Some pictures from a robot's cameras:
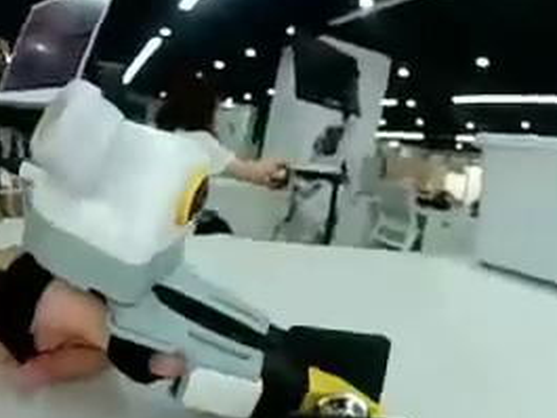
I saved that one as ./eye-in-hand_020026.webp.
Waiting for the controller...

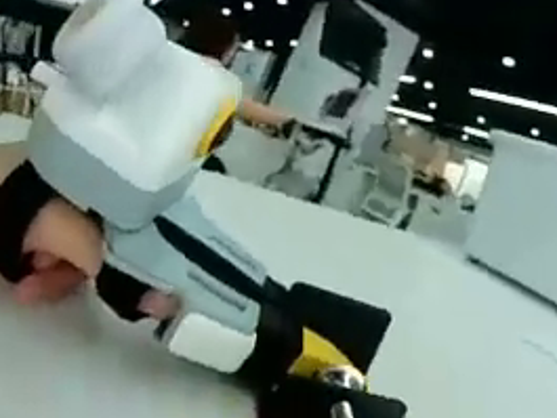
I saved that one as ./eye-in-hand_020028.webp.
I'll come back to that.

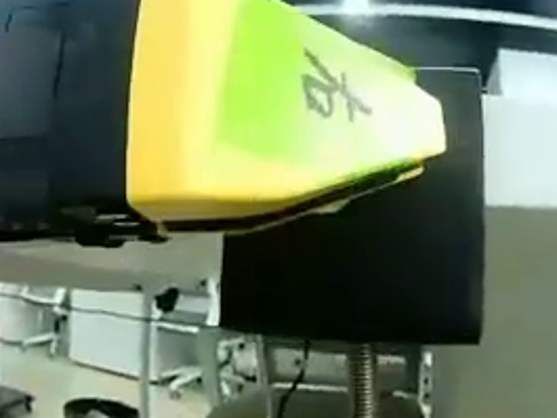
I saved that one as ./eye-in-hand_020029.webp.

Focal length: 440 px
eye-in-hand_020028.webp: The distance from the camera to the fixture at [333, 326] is 0.6 feet.
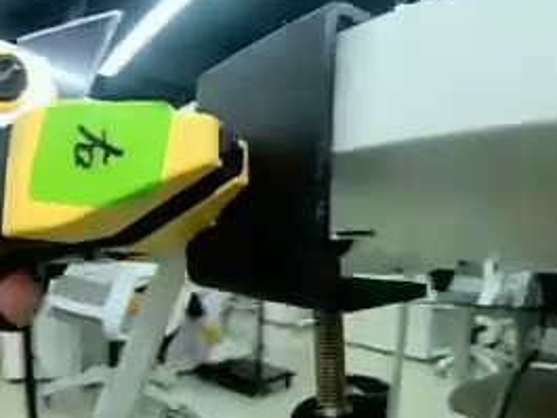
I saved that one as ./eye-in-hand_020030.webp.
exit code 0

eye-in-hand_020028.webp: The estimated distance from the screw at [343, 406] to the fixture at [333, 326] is 0.2 feet.
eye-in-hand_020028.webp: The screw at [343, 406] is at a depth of 0.5 feet.
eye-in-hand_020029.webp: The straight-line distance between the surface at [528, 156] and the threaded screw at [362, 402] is 0.2 feet.
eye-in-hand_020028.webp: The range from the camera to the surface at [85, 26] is 0.4 feet.
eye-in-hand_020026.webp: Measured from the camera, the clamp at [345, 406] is 0.5 feet away.
